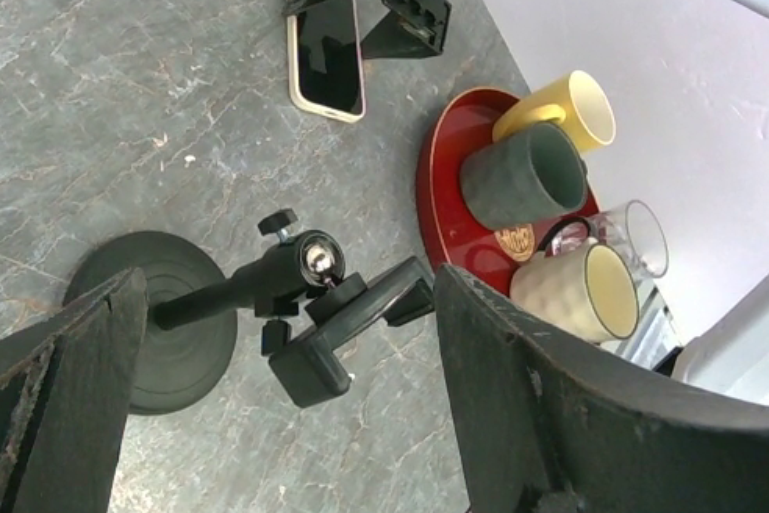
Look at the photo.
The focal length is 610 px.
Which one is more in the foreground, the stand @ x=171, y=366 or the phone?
stand
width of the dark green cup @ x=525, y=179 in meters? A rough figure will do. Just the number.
0.08
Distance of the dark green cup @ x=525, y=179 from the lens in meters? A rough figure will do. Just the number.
0.54
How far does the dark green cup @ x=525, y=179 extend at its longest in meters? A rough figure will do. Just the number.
0.11
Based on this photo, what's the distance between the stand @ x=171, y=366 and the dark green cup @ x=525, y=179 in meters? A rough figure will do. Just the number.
0.35
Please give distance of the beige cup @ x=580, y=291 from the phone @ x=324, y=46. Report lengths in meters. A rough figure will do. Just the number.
0.31
